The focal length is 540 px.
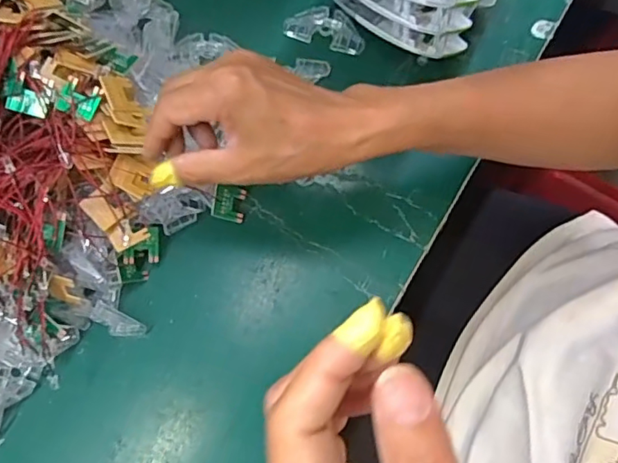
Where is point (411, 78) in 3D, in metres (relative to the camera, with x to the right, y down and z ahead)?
(0.079, -0.120, 0.447)

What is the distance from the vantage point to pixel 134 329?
36.2 cm

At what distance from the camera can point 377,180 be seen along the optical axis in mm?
419

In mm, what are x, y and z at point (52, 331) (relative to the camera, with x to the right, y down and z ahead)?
(-170, 66, 341)

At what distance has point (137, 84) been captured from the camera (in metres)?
0.40

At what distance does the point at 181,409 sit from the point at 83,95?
0.22 metres

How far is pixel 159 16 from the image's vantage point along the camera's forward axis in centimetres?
44.1

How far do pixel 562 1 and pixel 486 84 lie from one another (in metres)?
0.19

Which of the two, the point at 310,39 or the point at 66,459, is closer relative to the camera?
the point at 66,459

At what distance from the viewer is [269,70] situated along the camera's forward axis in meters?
0.31

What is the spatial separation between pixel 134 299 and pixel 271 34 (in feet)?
0.79

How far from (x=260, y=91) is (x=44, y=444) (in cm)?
27.3

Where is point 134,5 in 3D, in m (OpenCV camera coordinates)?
(-0.139, -0.178, 0.435)

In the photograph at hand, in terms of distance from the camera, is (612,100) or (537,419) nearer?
(612,100)

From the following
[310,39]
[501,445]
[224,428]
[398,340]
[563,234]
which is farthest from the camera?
[563,234]

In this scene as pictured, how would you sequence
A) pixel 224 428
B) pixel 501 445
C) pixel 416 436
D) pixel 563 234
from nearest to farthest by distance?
pixel 416 436 → pixel 224 428 → pixel 501 445 → pixel 563 234

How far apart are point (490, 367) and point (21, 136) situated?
386mm

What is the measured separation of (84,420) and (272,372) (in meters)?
0.13

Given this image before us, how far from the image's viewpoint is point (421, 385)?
0.509 ft

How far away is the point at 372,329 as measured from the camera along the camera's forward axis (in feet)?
0.52

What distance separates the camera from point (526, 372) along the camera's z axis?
0.40m

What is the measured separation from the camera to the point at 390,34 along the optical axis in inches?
17.31
